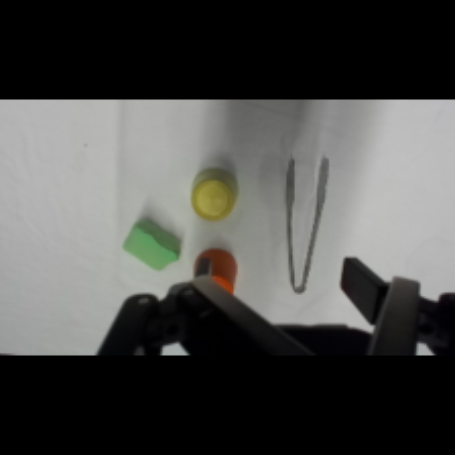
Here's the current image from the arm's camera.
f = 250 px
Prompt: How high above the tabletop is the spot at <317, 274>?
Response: 0.0 centimeters.

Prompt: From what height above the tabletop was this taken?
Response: 41.7 centimeters.

